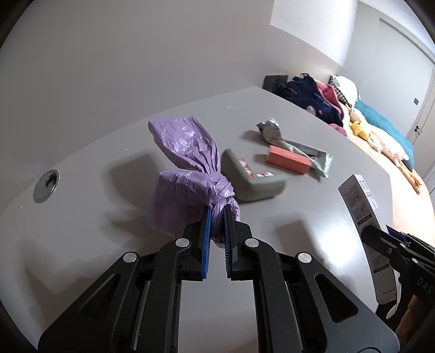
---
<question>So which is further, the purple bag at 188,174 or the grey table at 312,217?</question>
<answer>the grey table</answer>
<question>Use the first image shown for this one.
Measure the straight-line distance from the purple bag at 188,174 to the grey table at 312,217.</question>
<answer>around 16.7 centimetres</answer>
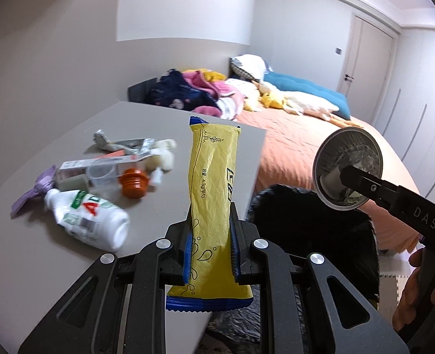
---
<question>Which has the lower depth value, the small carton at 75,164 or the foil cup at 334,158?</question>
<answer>the foil cup</answer>
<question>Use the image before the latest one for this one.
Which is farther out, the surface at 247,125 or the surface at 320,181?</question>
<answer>the surface at 247,125</answer>
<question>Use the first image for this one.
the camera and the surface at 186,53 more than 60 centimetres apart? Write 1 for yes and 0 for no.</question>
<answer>0</answer>
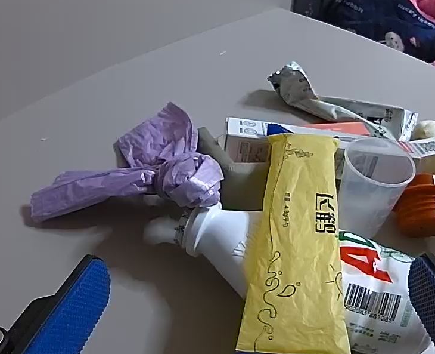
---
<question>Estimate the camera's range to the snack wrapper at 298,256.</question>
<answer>around 16.0 centimetres</answer>
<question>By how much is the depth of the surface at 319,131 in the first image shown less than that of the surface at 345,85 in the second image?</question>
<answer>180.6 centimetres</answer>
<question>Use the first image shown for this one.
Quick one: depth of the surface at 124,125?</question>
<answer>around 26.2 centimetres</answer>
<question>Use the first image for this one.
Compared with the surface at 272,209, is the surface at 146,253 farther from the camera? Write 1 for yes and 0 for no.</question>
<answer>0</answer>
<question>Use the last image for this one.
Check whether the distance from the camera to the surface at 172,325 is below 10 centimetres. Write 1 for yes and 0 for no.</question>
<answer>0</answer>
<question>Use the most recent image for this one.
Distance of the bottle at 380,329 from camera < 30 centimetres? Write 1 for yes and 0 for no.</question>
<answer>1</answer>
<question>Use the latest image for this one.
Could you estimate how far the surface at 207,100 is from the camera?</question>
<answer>around 34.2 centimetres</answer>
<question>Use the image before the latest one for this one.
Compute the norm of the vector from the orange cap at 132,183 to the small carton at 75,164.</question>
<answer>around 11.7 centimetres</answer>
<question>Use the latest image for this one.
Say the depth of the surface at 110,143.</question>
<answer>around 29.4 centimetres</answer>
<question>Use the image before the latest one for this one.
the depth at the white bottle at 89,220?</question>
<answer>around 17.0 centimetres</answer>
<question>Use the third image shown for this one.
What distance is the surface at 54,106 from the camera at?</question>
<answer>around 33.6 centimetres</answer>
